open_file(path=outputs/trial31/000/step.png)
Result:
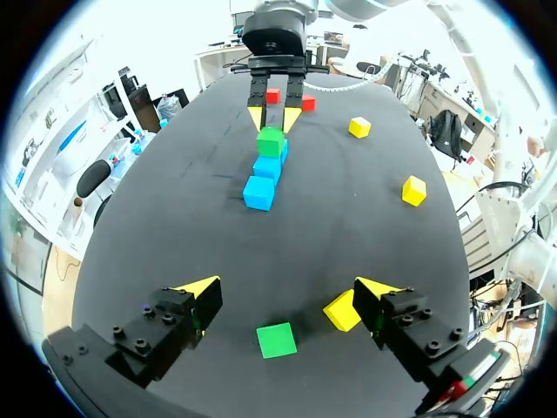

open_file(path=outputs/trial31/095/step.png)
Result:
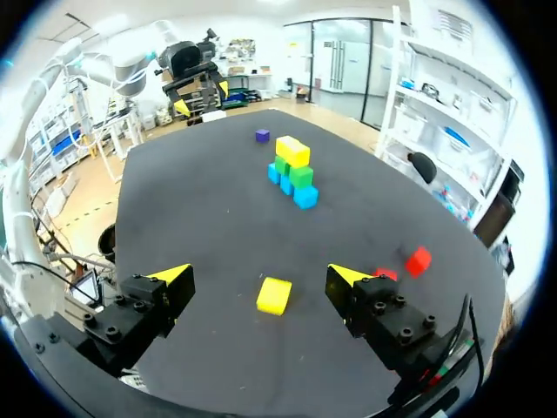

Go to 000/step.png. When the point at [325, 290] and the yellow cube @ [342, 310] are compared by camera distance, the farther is the point at [325, 290].
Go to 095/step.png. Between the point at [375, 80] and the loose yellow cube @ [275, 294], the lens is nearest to the loose yellow cube @ [275, 294].
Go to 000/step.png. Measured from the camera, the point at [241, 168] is 275 mm away.
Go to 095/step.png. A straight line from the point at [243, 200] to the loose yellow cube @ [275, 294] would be 193 mm long.
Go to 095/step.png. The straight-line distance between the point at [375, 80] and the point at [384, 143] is 2543 mm.
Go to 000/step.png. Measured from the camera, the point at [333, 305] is 148 mm away.
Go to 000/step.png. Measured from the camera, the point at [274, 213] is 232 mm away.
